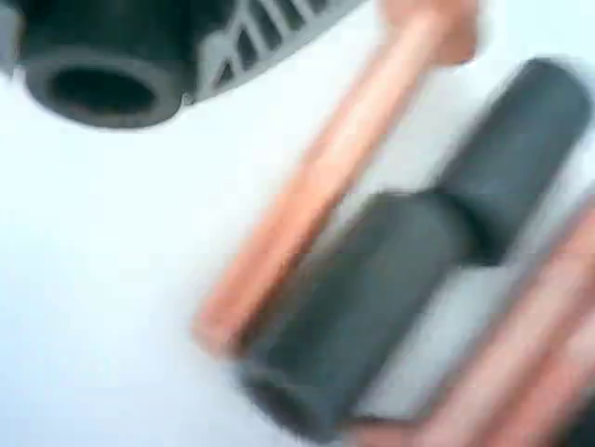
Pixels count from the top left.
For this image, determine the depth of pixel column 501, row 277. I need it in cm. 17 cm
